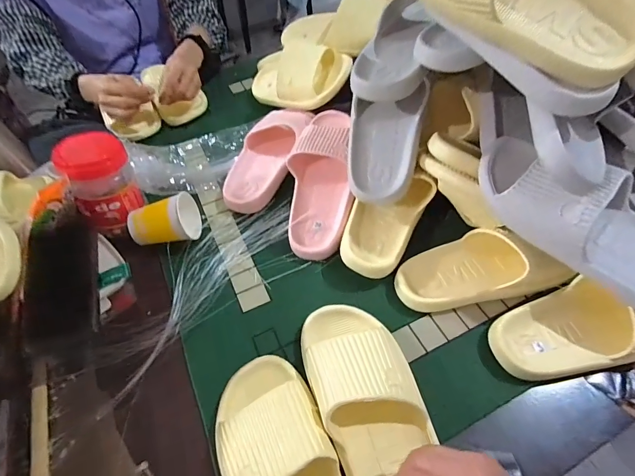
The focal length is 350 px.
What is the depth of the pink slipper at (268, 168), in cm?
56.8
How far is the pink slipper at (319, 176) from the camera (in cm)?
52.8
